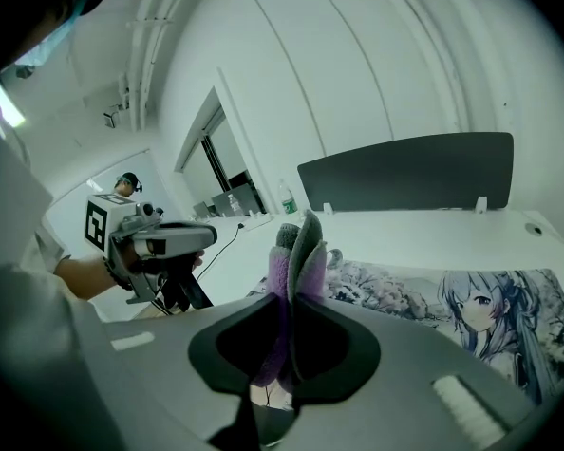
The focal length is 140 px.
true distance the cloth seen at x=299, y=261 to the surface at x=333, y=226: 47 cm
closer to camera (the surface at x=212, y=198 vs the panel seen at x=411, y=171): the panel seen at x=411, y=171
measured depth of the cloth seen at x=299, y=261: 11 cm
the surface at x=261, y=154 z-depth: 85 cm
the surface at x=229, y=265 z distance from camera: 59 cm
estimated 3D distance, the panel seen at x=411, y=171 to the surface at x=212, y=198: 162 cm
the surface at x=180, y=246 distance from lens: 15 cm
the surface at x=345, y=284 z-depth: 30 cm
